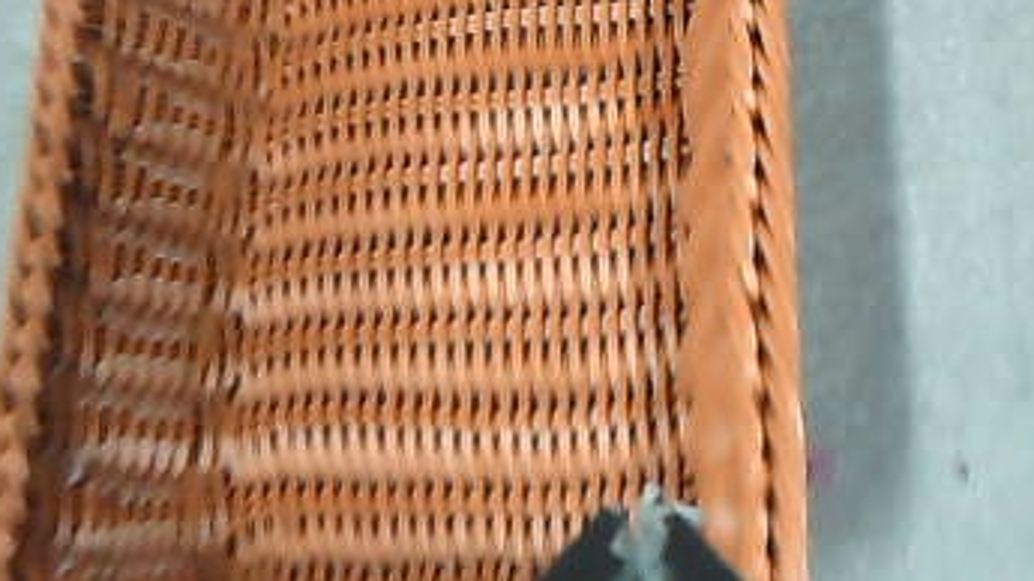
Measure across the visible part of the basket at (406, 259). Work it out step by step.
Physical span ≈ 18.9 cm
Opposite edges: (21, 183), (788, 157)
Span in the image = √((788 - 21)² + (183 - 157)²) = 767 px
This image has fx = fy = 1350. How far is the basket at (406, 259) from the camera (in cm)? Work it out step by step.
Depth = focal length · physical span / span in the image = 1350 · 18.9 / 767 = 33.3 cm
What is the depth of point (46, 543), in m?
0.31
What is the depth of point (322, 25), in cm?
38.9
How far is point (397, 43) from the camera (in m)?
0.38
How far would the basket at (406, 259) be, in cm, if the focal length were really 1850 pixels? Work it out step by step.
Depth = focal length · physical span / span in the image = 1850 · 18.9 / 767 = 45.6 cm
